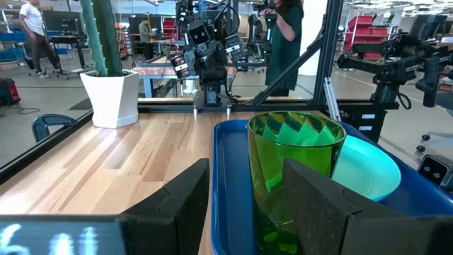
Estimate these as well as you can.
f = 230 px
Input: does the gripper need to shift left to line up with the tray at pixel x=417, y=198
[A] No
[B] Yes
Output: A
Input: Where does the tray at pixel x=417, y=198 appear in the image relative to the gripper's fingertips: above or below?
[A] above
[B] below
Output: B
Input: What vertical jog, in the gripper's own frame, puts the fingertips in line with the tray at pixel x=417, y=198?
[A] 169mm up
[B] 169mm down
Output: B
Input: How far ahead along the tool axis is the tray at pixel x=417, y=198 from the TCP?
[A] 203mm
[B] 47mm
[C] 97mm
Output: A
